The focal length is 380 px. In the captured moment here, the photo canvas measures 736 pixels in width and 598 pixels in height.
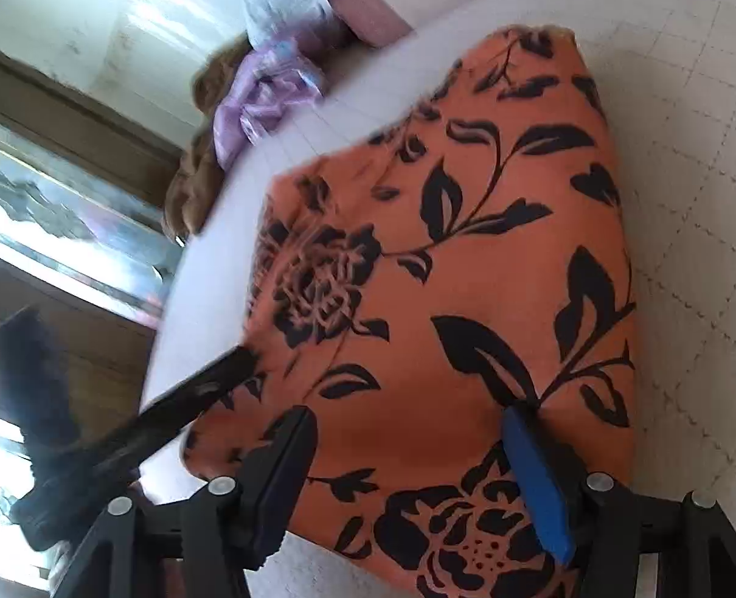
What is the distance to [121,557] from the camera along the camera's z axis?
0.048 metres

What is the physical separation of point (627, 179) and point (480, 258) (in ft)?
0.332

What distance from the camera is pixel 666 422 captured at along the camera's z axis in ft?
0.340

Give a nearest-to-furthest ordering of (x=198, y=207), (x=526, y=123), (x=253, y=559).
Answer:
(x=253, y=559)
(x=526, y=123)
(x=198, y=207)

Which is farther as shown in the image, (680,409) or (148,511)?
(680,409)

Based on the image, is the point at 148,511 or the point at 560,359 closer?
the point at 148,511

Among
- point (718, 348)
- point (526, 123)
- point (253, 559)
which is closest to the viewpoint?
point (253, 559)

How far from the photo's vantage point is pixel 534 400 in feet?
0.351

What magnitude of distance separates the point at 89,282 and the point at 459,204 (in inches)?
45.45

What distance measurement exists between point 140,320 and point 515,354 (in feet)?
3.915

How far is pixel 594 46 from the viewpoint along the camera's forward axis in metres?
0.198

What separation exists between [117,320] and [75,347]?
0.549ft

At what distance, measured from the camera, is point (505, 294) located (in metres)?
0.124

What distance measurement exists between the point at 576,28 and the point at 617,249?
0.838ft

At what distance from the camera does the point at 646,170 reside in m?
0.144

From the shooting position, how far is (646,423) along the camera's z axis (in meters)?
0.109

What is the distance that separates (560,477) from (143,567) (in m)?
0.094

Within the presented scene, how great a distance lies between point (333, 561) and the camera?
0.594 feet

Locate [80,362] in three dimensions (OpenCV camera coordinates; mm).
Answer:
(-878, 181, 886)

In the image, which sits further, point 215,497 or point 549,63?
point 549,63

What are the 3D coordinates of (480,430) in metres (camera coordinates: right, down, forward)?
(0.038, 0.045, 0.119)

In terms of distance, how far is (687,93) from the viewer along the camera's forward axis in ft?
0.435

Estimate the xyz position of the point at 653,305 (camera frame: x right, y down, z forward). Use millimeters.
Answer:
(118, 2, 123)
